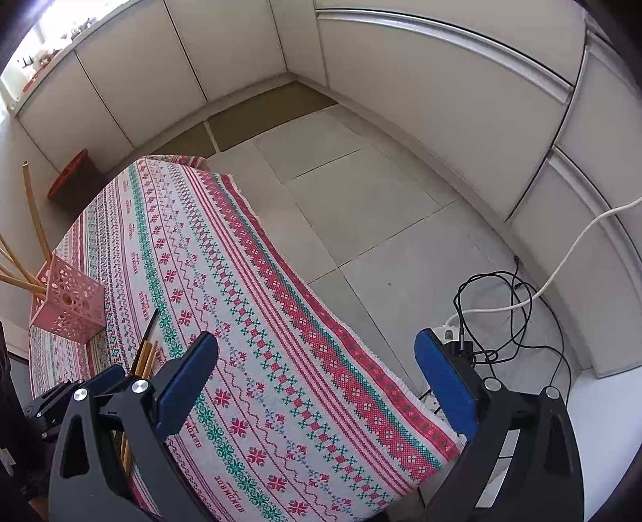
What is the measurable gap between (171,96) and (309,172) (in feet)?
2.558

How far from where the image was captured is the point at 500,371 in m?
0.347

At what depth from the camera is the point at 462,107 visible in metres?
0.340

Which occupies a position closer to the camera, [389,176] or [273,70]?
[389,176]

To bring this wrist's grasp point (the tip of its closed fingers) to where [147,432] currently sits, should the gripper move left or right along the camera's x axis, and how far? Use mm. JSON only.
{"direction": "left", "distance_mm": 47}

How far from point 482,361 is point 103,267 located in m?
0.661

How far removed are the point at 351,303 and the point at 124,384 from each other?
40.2 centimetres

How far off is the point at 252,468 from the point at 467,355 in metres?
0.307

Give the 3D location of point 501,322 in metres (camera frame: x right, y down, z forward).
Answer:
(0.380, 0.117, 0.393)

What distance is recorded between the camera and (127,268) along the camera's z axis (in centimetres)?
26.0

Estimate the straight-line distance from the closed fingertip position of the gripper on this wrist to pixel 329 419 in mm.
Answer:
82

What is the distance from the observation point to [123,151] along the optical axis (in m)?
0.804

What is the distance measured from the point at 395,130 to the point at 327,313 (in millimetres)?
634

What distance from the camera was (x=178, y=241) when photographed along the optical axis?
0.857 feet

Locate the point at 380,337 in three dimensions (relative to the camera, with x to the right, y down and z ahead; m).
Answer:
(0.118, 0.134, 0.433)

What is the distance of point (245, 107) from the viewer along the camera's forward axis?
3.083 feet

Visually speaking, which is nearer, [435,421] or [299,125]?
[435,421]

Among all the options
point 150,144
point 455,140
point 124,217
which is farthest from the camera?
point 150,144

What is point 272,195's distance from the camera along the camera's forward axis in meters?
0.634

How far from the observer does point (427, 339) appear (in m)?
0.096

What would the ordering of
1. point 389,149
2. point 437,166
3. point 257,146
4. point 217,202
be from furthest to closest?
point 257,146
point 389,149
point 437,166
point 217,202

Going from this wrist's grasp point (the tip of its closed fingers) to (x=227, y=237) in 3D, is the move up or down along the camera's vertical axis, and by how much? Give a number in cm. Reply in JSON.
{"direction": "up", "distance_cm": 6.6}

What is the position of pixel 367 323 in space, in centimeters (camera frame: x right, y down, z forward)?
(9.5, 10.9, 44.8)

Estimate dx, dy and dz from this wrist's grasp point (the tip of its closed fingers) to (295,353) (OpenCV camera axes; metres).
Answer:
(-0.017, 0.032, 0.056)

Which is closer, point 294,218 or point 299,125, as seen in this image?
point 294,218

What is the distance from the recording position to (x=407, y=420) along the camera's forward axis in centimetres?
15.9

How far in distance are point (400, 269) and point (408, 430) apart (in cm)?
36.8
